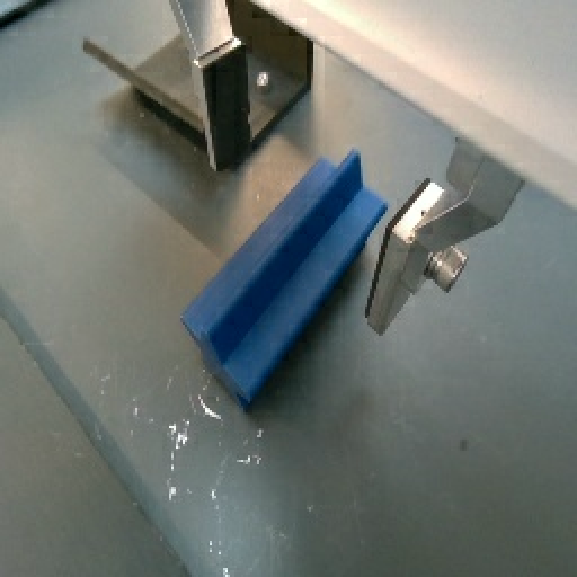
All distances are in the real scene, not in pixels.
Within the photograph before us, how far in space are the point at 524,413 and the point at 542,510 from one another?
1.18 inches

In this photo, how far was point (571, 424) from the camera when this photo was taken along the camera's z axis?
152 millimetres

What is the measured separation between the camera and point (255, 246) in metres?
0.164

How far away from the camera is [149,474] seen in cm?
15.1

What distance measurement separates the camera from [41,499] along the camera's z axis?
0.404ft

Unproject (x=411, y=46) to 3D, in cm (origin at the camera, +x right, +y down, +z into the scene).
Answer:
(2.6, -3.6, 6.9)

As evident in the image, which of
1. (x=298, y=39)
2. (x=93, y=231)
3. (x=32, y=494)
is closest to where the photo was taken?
(x=32, y=494)

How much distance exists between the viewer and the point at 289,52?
25.6 centimetres

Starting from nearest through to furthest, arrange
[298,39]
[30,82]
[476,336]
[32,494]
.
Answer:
[32,494]
[476,336]
[298,39]
[30,82]

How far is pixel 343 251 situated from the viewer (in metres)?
0.162

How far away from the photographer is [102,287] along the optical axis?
19.4cm

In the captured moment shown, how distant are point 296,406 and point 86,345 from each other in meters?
0.109

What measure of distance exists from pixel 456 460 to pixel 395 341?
0.047m

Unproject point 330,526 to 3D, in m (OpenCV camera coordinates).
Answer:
(0.019, 0.071, 0.140)

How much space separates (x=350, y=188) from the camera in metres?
0.172

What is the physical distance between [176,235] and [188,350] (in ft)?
0.193

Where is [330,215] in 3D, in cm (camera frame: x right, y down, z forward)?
(2.3, -2.6, 16.6)

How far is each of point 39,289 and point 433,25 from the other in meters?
0.212

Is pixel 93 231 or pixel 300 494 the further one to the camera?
pixel 93 231

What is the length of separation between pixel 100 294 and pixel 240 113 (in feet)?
0.363

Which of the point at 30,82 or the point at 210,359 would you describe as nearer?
the point at 210,359

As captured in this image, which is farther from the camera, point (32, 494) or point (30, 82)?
point (30, 82)

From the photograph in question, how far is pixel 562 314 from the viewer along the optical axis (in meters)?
0.176
